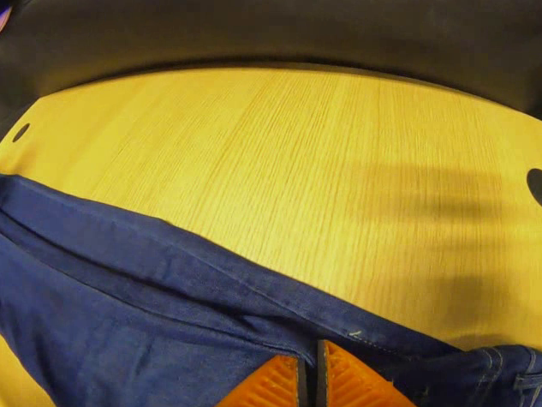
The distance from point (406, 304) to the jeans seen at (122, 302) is 191 mm.
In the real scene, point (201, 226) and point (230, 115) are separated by 131 mm, point to point.
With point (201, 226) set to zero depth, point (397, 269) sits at -35 mm.
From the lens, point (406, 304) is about 146 mm away.
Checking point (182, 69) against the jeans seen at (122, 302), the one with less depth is the jeans seen at (122, 302).
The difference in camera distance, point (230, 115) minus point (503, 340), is 139 mm.
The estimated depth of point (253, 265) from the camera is 168 mm.
